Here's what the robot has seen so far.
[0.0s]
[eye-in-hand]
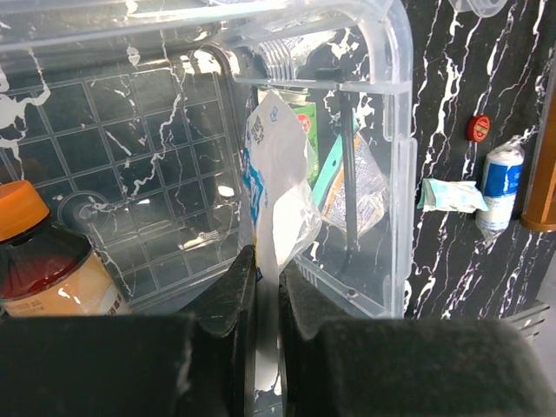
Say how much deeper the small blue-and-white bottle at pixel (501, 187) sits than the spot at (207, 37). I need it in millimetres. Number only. 168
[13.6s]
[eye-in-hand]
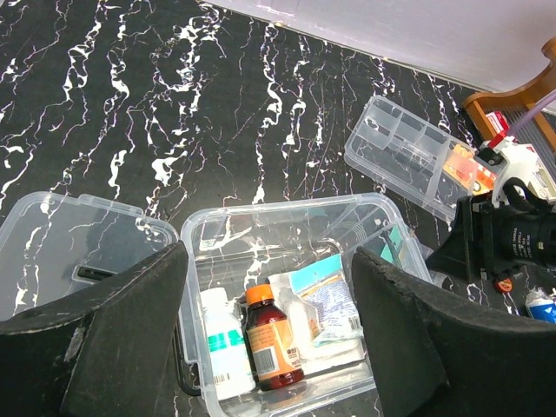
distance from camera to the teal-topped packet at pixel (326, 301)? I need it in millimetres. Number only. 366
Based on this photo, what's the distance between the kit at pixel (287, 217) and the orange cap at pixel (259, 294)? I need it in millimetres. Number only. 89
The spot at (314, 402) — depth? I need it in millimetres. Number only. 248
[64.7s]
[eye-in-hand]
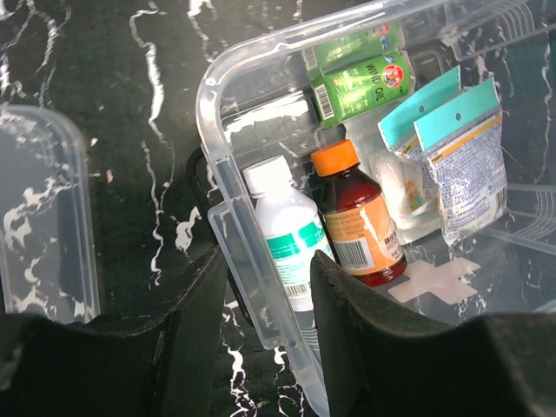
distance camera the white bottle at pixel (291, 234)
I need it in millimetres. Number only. 210
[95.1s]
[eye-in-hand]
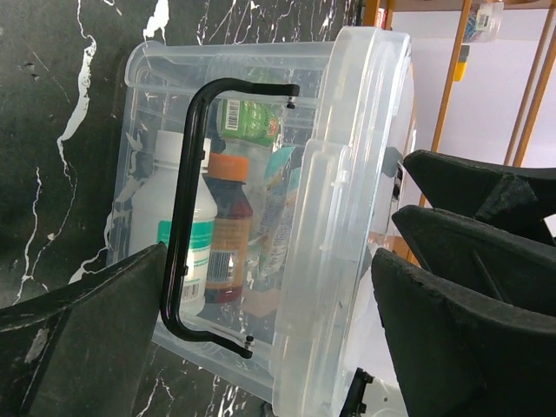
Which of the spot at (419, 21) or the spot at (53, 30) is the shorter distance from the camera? spot at (53, 30)
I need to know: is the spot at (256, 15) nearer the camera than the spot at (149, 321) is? No.
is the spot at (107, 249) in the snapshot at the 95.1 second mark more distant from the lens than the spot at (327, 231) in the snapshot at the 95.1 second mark Yes.
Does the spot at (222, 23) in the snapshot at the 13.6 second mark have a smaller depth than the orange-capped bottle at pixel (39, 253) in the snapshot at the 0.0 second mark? No.
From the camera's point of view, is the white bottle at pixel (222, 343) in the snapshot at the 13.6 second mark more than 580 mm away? No.
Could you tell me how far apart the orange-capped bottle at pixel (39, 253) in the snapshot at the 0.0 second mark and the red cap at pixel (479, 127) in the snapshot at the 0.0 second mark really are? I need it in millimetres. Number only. 366
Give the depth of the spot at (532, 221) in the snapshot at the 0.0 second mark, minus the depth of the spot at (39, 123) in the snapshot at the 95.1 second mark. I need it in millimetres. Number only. 289
